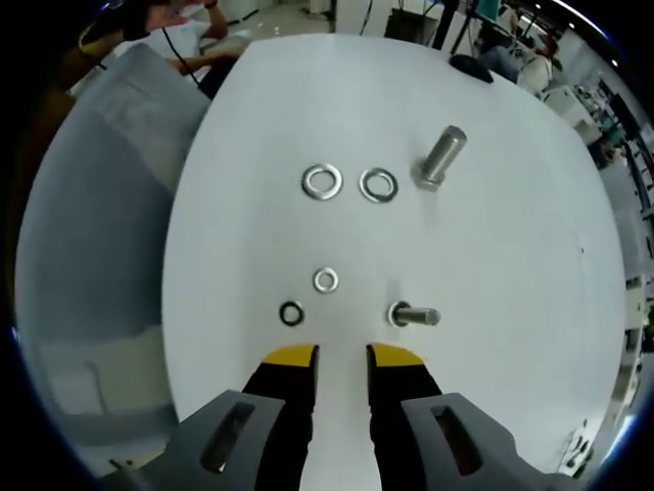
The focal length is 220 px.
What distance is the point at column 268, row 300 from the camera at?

15.6 centimetres.

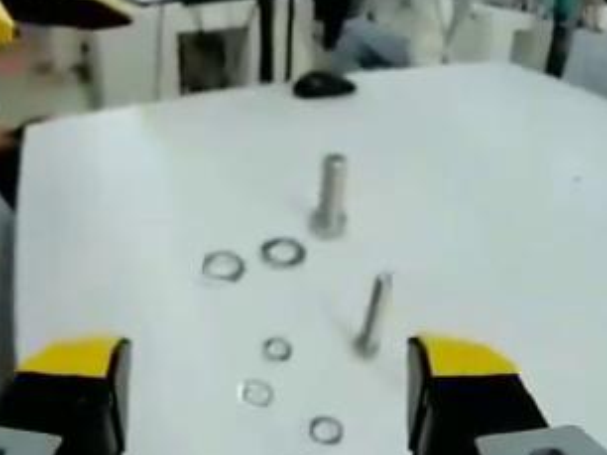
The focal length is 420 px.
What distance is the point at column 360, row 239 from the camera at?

34.8 centimetres.

